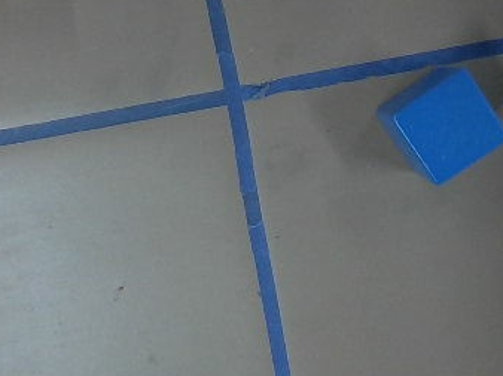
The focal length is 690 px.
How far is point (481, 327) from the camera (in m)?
0.455
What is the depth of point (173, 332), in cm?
45.2
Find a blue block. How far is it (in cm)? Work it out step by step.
Pixel: (441, 122)
Opposite edges: (402, 151), (484, 96)
Apparent size = √((484 − 402)² + (151 − 96)²) = 99 px
Real size ≈ 5.3 cm
Depth = focal length × real size / apparent size = 690 × 5.3 / 99 = 36.9 cm
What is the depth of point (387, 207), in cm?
44.2
